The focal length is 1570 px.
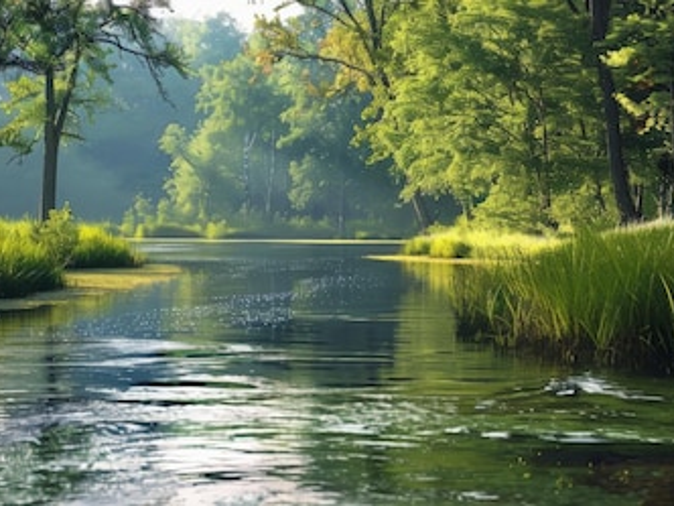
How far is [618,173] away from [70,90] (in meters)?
15.3

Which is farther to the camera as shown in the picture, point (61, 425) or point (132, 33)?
point (132, 33)

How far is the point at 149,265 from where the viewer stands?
40.0 metres

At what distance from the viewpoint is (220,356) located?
14.7 metres

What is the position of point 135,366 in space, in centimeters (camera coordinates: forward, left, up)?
(1351, 174, -98)

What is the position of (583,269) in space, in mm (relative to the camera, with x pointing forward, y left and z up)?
(14955, -2354, -155)

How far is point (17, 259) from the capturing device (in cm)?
2548

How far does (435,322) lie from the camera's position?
1960 cm

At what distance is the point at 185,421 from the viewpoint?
969cm

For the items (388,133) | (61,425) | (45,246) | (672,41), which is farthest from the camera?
(388,133)

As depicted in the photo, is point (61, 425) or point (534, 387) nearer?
point (61, 425)

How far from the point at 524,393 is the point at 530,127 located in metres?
33.7

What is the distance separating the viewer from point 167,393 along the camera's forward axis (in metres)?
11.4

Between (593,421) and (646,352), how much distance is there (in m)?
4.05

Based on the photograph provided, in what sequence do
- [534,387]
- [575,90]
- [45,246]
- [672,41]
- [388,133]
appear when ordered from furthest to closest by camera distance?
[388,133], [575,90], [672,41], [45,246], [534,387]

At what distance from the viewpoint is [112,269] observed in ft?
120

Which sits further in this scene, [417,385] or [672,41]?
[672,41]

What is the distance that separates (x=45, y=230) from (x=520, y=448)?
23.8 m

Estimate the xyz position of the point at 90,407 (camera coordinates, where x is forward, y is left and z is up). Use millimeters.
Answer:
(10462, 1649, -1032)

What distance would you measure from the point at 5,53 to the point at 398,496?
29.8 m

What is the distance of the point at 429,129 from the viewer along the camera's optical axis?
1914 inches

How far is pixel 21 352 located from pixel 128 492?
25.9 ft

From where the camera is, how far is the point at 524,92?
4471 centimetres
